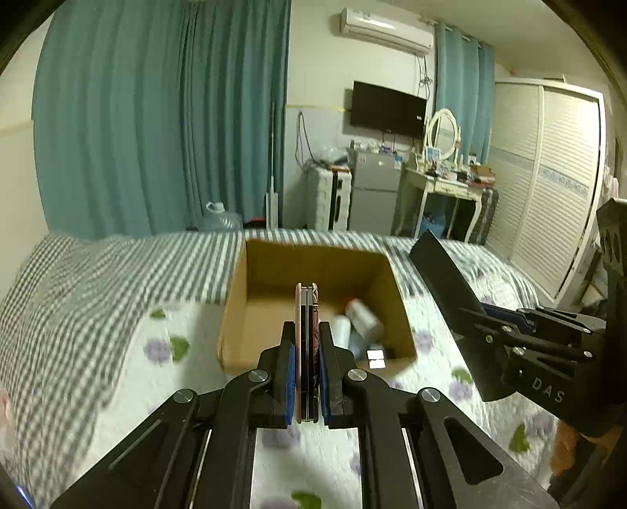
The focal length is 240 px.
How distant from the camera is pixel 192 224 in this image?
214.6 cm

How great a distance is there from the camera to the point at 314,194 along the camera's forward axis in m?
1.844

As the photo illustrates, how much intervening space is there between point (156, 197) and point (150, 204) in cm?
11.1

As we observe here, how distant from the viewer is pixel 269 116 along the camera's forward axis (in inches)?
72.10

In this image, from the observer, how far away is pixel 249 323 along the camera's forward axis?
366mm

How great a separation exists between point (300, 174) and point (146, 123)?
140.1cm

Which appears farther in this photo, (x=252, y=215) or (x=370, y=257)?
(x=252, y=215)

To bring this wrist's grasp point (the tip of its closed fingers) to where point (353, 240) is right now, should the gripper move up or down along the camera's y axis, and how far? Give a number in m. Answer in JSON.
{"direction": "up", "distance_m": 0.102}

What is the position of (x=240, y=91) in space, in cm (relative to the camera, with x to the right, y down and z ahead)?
(-56.8, -154.3, 162.9)

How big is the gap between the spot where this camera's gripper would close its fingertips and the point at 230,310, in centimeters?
16.4

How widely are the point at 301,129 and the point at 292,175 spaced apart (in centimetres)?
44.7

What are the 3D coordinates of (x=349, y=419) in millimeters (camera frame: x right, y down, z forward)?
(14, 47, 64)

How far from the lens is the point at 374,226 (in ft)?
6.531

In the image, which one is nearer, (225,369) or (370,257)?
(225,369)

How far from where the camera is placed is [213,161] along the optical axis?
77.23 inches

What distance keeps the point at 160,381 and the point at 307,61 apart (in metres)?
2.346

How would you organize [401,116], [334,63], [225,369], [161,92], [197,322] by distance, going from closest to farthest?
[225,369] < [197,322] < [161,92] < [334,63] < [401,116]

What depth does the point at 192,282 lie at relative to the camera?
0.414 metres

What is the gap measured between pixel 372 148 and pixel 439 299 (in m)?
1.916

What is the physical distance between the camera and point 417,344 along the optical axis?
1.198 feet

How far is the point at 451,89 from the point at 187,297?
2.755 meters

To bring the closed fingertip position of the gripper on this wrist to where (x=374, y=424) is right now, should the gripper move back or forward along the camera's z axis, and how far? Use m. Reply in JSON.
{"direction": "back", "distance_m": 0.077}

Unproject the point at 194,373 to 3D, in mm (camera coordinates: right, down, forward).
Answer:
(-152, 145, 285)

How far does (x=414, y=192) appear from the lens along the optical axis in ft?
6.630

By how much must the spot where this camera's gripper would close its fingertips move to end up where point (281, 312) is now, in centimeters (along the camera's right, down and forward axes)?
(-3.8, 3.7, 25.8)

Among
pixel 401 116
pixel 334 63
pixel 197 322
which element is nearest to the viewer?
pixel 197 322

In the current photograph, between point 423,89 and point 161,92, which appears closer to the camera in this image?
point 161,92
